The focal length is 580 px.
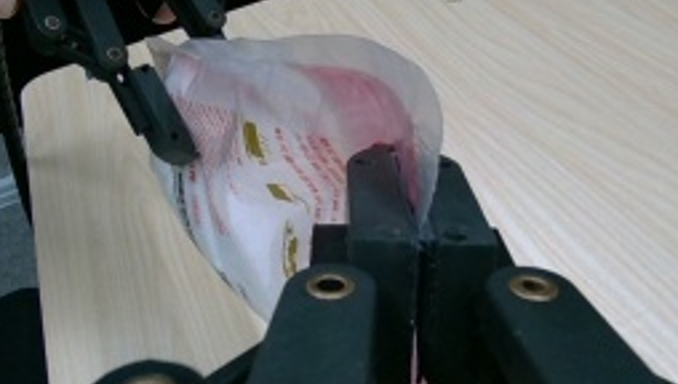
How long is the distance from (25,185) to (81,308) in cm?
15.4

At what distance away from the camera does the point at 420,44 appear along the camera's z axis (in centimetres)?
47.0

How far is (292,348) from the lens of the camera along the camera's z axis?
62 millimetres

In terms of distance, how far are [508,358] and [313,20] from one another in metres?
0.484

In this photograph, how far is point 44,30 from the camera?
0.644ft

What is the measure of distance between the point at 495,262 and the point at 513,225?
27.0cm

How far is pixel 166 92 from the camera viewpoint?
0.212 meters

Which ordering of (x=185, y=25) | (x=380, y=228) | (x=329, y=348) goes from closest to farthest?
1. (x=329, y=348)
2. (x=380, y=228)
3. (x=185, y=25)

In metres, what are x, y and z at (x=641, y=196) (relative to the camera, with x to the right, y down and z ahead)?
(0.179, 0.002, 0.339)

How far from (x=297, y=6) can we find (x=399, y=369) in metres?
0.496

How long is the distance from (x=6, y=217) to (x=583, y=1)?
3.884 ft

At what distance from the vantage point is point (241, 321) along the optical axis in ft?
1.036

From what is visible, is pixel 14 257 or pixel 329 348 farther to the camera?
pixel 14 257

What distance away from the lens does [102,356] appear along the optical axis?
0.312 metres

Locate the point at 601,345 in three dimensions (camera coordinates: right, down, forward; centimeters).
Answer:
(2.7, 1.6, 6.1)

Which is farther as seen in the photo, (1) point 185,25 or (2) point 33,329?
(2) point 33,329

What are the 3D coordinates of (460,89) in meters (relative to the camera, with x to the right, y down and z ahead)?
(0.090, -0.076, 0.425)

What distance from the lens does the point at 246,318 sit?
0.317 metres

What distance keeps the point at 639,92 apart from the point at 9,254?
1156 mm

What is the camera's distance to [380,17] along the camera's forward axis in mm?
504

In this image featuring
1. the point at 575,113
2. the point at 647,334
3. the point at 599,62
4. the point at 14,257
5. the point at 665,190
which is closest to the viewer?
the point at 647,334

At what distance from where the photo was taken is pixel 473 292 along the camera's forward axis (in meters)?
0.079

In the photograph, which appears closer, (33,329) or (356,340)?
(356,340)
